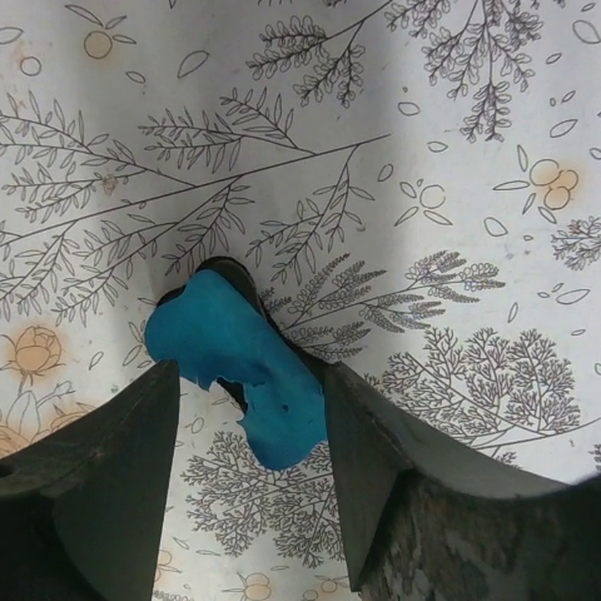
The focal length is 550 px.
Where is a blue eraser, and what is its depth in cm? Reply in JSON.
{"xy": [209, 332], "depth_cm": 16.3}
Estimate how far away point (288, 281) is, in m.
0.187
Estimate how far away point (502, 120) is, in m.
0.170
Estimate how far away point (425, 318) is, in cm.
19.1
